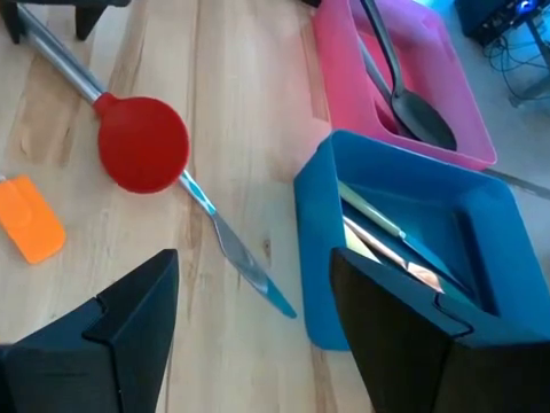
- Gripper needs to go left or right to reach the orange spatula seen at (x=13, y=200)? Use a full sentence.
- To line up with the orange spatula seen at (x=13, y=200), the gripper must shift left.
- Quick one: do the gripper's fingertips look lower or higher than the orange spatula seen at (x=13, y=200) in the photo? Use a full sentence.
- In the photo, the gripper's fingertips appear lower than the orange spatula seen at (x=13, y=200).
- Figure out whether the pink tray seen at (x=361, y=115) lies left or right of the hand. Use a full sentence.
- The side of the gripper that the pink tray seen at (x=361, y=115) is on is the right.
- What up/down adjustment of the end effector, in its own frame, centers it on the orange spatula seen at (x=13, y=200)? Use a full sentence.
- The up/down move of the end effector in its own frame that lines it up with the orange spatula seen at (x=13, y=200) is 0.030 metres down.
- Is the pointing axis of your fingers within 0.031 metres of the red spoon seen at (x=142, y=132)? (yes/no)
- No.
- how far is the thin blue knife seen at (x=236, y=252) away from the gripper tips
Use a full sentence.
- The Euclidean distance from the gripper fingertips to the thin blue knife seen at (x=236, y=252) is 0.205 metres.
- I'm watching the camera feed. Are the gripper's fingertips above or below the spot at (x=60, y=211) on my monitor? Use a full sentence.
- In the image, the gripper's fingertips are below the spot at (x=60, y=211).
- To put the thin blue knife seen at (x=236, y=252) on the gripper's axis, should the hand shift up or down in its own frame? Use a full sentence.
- In the gripper's frame, pointing straight at the thin blue knife seen at (x=236, y=252) requires the gripper to move down.
